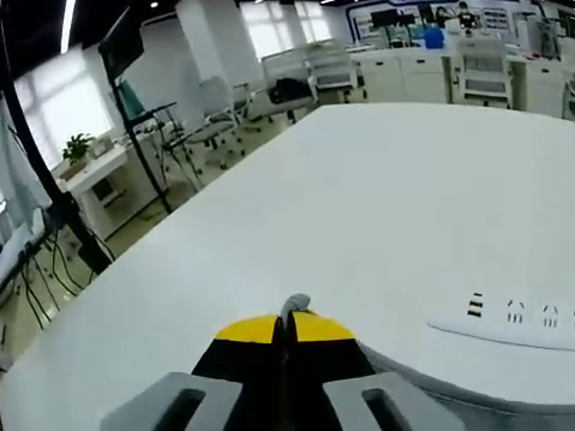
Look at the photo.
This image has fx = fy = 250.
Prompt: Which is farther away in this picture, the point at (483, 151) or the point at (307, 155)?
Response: The point at (307, 155)

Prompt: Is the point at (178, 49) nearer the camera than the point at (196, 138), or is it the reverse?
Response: The point at (196, 138)

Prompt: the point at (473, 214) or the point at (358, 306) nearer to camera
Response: The point at (358, 306)

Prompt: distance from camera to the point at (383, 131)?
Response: Approx. 50.0cm

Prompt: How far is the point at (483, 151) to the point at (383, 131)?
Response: Approx. 22.5cm

